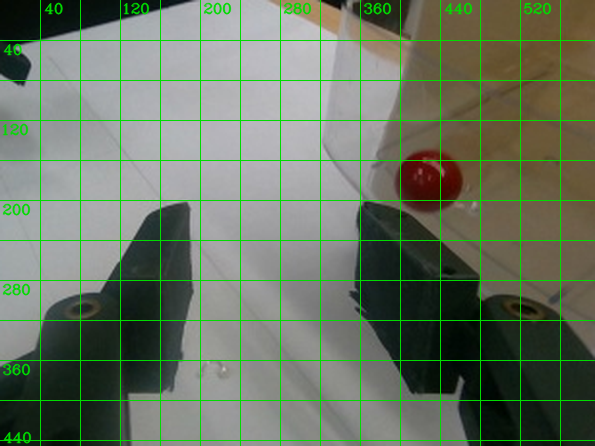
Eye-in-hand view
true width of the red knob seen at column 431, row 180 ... 16mm
